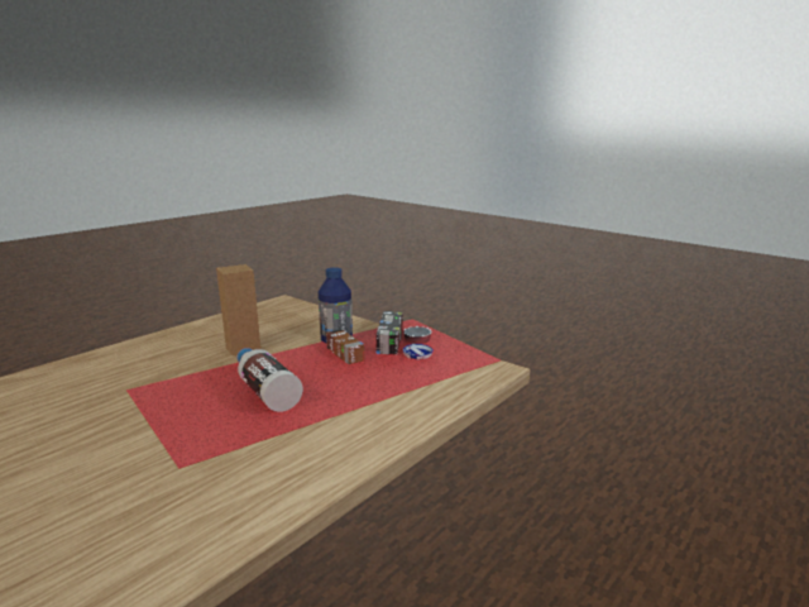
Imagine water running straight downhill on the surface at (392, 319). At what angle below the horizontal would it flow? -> 1°
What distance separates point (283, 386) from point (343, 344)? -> 19.1cm
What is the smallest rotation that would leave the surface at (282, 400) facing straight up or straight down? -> 90°
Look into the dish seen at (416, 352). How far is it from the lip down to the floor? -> 0.7cm
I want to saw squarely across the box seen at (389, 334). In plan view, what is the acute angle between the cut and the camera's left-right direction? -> 4°
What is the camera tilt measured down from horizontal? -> 18°
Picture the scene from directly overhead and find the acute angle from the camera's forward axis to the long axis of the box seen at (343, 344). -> 33°
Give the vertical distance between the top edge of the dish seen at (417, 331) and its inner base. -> 1.2cm
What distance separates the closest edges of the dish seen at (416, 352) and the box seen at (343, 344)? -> 7.2cm
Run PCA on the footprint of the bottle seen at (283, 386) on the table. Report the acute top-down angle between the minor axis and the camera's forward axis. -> 57°
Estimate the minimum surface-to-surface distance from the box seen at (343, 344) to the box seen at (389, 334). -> 3.3cm
